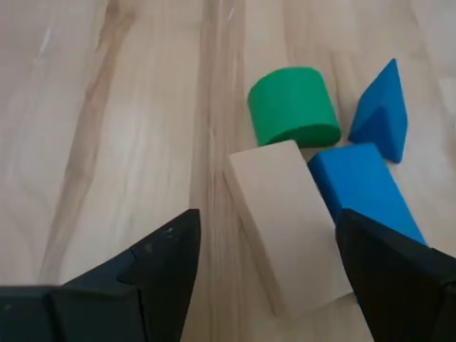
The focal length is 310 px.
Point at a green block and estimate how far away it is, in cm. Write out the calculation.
Pixel: (294, 114)
Endpoints: (281, 70), (302, 147)
Span in pixels = √((302 − 281)² + (147 − 70)²) = 80 px
Actual span ≈ 3.5 cm
Distance from the camera = focal length × actual span / span in pixels = 310 × 3.5 / 80 = 13.6 cm
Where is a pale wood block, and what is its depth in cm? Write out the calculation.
Pixel: (289, 224)
Endpoints: (261, 148), (318, 307)
Span in pixels = √((318 − 261)² + (307 − 148)²) = 169 px
Actual span ≈ 6.0 cm
Distance from the camera = focal length × actual span / span in pixels = 310 × 6.0 / 169 = 11.0 cm
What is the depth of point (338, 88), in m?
0.16
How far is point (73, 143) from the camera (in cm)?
12.1
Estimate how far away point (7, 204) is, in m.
0.11
